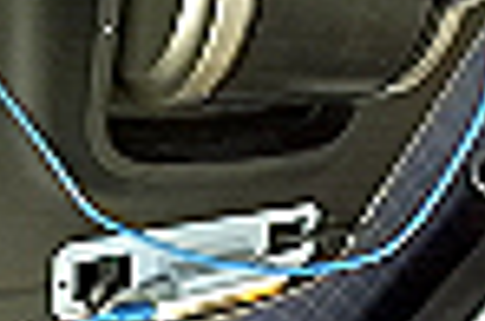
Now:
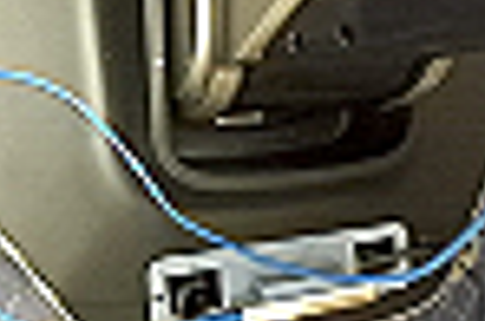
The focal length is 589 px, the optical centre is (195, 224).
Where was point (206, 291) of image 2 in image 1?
[116, 277]
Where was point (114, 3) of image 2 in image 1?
out of view
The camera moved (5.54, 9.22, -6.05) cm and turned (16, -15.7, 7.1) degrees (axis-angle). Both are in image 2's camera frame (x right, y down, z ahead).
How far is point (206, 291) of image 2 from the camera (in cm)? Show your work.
Match in image 1: (116, 277)
Lens distortion: small
Corrected for the turn = (116, 277) rotated by (-16, 15.7, -7.1) degrees = (298, 453)
Disparity in y = 453 - 291 = 162 px
Pixels from centre = 453 - 224 = 229 px
Depth = (focal length × move down - pixels from centre × move ahead) / disparity = (589 × 9.22 - 229 × (-6.05)) / 162 = (5430.58 - (-1385.45)) / 162 = 6816.03 / 162 = 42.1 cm
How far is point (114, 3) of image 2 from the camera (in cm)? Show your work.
Match in image 1: out of view, so can't triangulate
Depth ≈ 37.1 cm
